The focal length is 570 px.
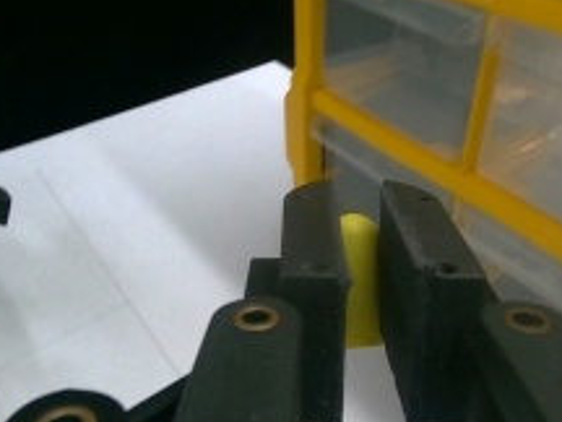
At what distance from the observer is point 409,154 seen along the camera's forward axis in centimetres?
30.5

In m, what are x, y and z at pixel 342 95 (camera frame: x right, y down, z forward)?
(0.038, -0.071, 0.343)

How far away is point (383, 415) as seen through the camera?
1.026ft

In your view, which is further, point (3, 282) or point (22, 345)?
point (3, 282)

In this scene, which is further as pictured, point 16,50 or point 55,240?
point 16,50

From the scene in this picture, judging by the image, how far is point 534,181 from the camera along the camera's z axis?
0.251 meters

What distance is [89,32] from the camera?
1.024 meters

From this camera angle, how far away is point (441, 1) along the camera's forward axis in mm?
246

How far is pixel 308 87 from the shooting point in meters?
0.355

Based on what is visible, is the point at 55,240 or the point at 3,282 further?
the point at 55,240

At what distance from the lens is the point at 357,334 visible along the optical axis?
99 mm

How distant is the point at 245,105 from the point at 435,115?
1.086ft

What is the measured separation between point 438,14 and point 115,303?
0.272m

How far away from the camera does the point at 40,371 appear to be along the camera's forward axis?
34.7 cm

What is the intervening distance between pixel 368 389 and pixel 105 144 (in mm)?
346

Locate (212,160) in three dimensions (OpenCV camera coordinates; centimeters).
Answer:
(-6.1, -4.6, 51.5)

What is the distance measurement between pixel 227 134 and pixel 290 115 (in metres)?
0.175

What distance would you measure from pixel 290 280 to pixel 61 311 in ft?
1.127

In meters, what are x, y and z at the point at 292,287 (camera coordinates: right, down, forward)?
(0.002, 0.010, 0.077)

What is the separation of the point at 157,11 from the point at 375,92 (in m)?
0.862

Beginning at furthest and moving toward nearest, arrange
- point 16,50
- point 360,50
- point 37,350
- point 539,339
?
point 16,50 > point 37,350 > point 360,50 > point 539,339

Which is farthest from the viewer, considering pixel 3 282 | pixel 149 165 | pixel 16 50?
pixel 16 50

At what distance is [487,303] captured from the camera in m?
0.075
